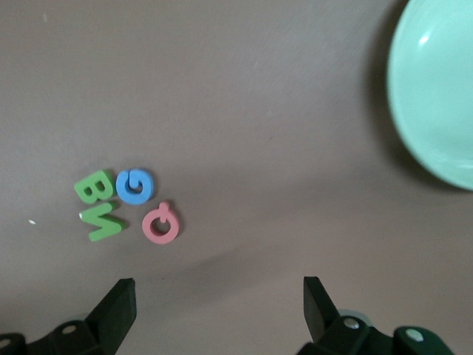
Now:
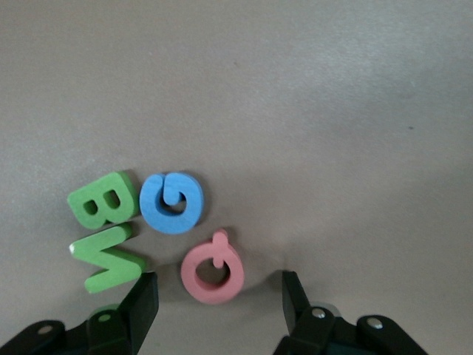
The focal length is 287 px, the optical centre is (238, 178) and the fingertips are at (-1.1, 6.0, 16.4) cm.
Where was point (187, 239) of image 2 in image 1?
[145, 207]
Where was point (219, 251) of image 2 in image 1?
[163, 213]
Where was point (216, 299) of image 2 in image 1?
[163, 241]
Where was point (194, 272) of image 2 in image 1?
[149, 226]
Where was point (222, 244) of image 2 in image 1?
[165, 209]
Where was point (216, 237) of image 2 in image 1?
[161, 205]
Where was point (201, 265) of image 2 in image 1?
[154, 222]
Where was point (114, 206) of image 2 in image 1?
[101, 190]
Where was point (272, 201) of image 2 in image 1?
[194, 184]
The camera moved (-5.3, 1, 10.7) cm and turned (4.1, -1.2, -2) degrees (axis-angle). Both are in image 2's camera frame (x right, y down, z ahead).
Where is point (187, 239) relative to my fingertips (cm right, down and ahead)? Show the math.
In image 1: (145, 207)
Lens distortion: small
Corrected for the turn = (145, 207) rotated by (-4.1, 1.2, 2) degrees = (149, 224)
Parallax in x = 149 − 187 = -38 px
Pixels from centre = 149 − 238 = -89 px
Depth = (focal length × move right − pixels from centre × move ahead) ÷ parallax = (287 × (-5.3) − (-89) × 10.7) ÷ (-38) = (-1521.1 − (-952.3)) ÷ (-38) = -568.8 ÷ (-38) = 15.0 cm
Right of the camera = (x − centre x) × depth ÷ focal length = (187 − 238) × 15.0 ÷ 287 = -2.7 cm
Down from the camera = (y − centre y) × depth ÷ focal length = (239 − 178) × 15.0 ÷ 287 = 3.2 cm
From the fingertips = (right, down, depth) − fingertips = (-2.7, 3.2, 15.0) − (-1.1, 6.0, 16.4) = (-1.6, -2.8, -1.4) cm
If I closed now, would that point be between the fingertips? no
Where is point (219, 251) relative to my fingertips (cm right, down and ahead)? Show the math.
In image 1: (163, 213)
Lens distortion: small
Corrected for the turn = (163, 213) rotated by (-4.1, 1.2, 2) degrees = (167, 231)
Parallax in x = 167 − 219 = -52 px
Pixels from centre = 167 − 238 = -71 px
Depth = (focal length × move right − pixels from centre × move ahead) ÷ parallax = (287 × (-5.3) − (-71) × 10.7) ÷ (-52) = (-1521.1 − (-759.7)) ÷ (-52) = -761.4 ÷ (-52) = 14.6 cm
Right of the camera = (x − centre x) × depth ÷ focal length = (219 − 238) × 14.6 ÷ 287 = -1.0 cm
Down from the camera = (y − centre y) × depth ÷ focal length = (251 − 178) × 14.6 ÷ 287 = 3.7 cm
From the fingertips = (right, down, depth) − fingertips = (-1.0, 3.7, 14.6) − (-1.1, 6.0, 16.4) = (0.1, -2.3, -1.8) cm
If I closed now, would that point be between the fingertips? no
